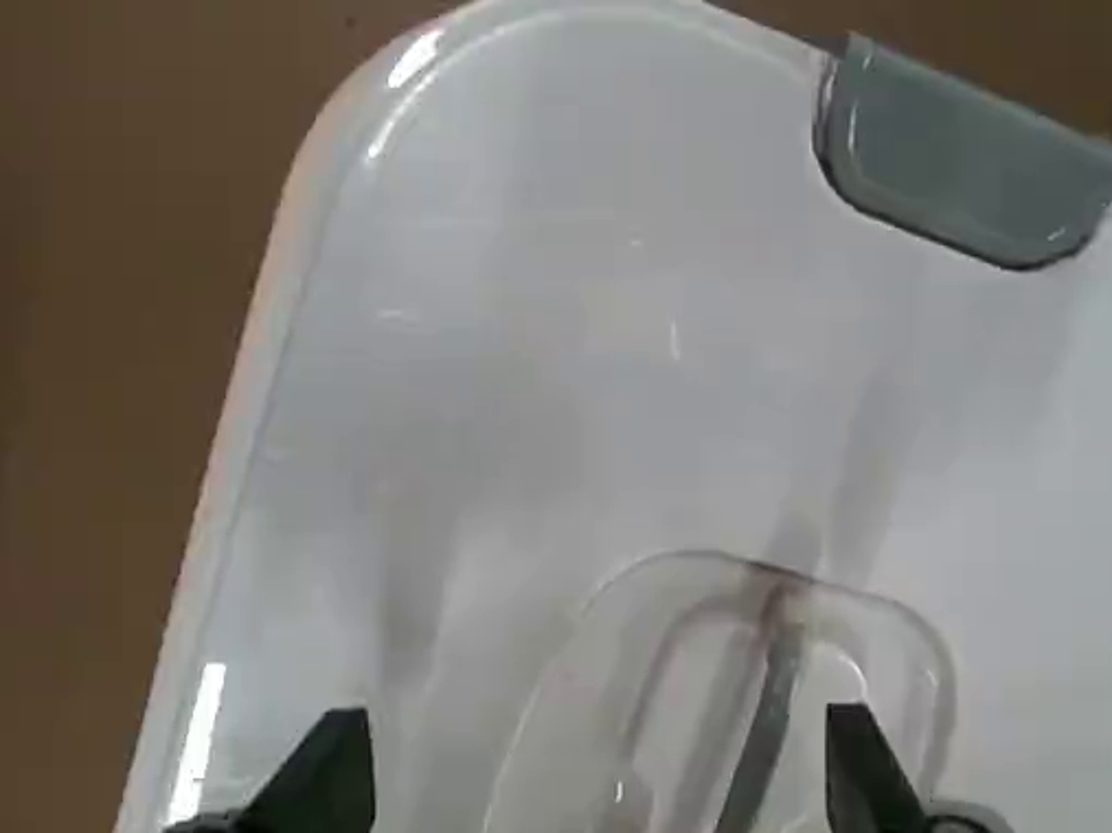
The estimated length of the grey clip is six centimetres.
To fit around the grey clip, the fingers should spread three centimetres.
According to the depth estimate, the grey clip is seventeen centimetres from the camera.
